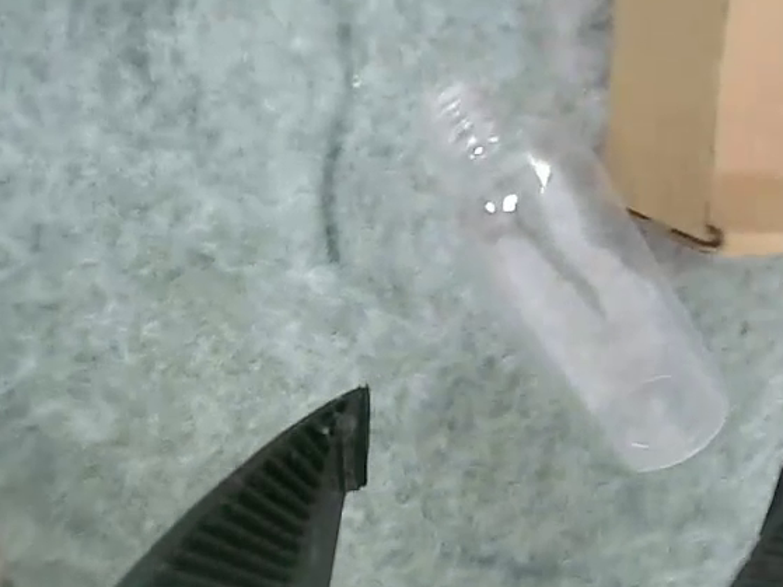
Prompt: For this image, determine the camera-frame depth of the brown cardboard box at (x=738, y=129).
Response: approx. 18.3 cm

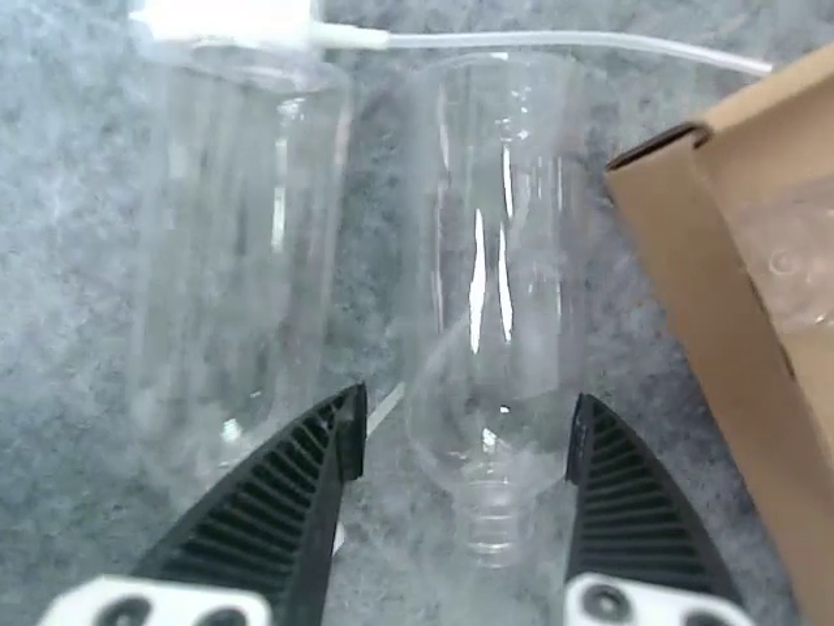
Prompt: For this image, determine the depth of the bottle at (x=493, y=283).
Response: approx. 15.3 cm

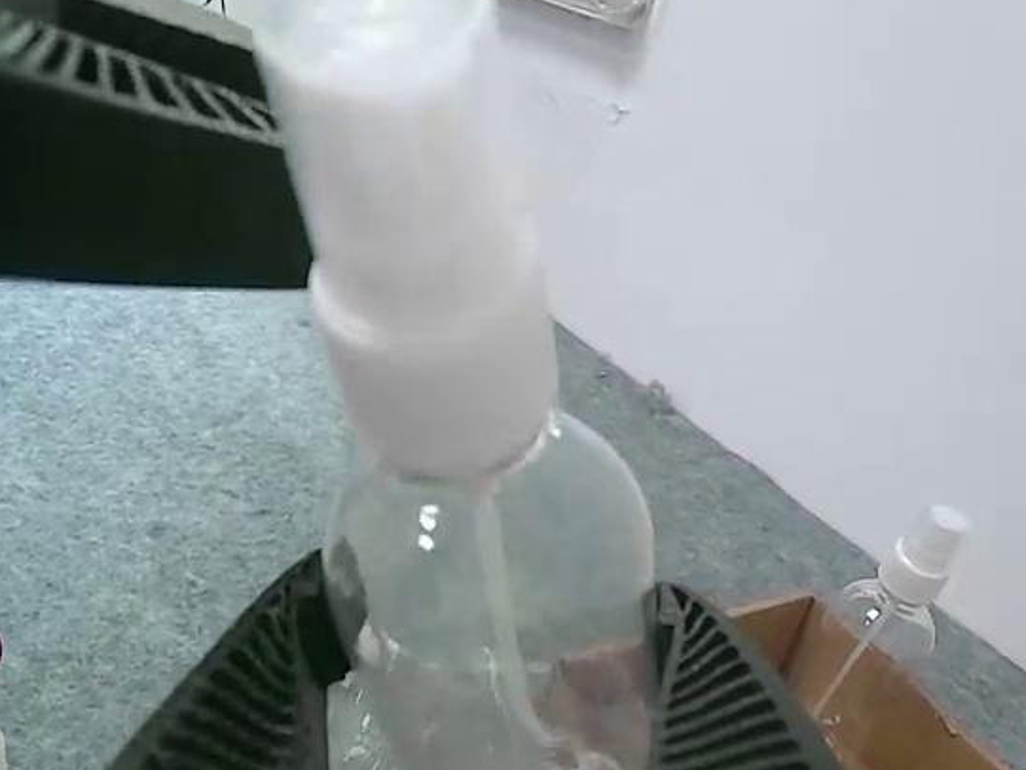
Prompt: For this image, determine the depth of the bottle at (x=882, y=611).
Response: approx. 34.7 cm

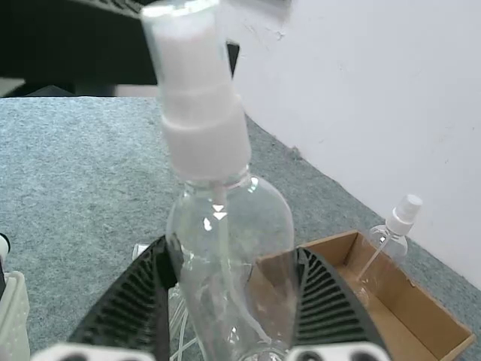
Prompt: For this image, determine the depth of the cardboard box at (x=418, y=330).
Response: approx. 35.4 cm

